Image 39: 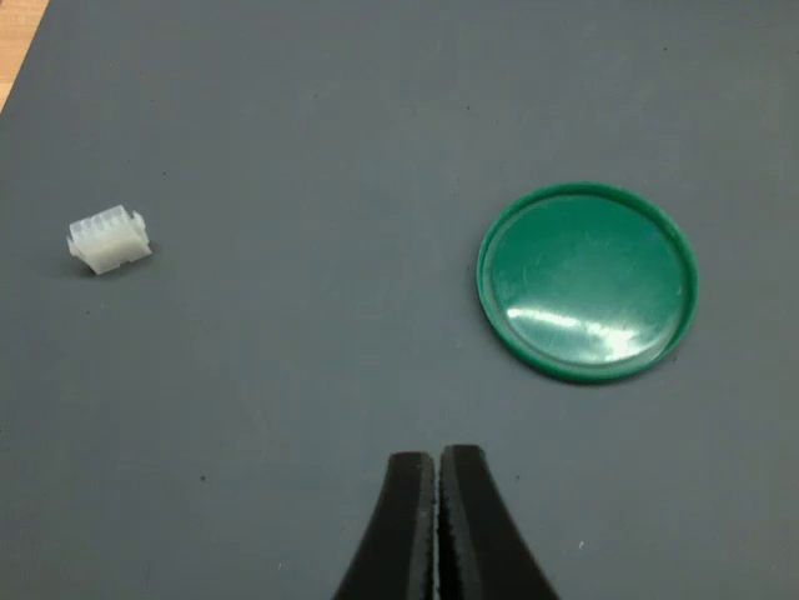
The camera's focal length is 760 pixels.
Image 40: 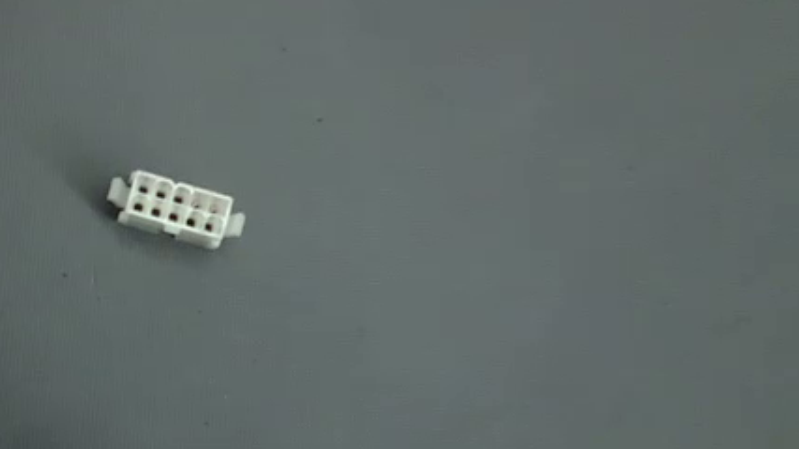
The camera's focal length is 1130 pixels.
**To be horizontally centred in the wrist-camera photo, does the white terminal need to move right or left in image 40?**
right

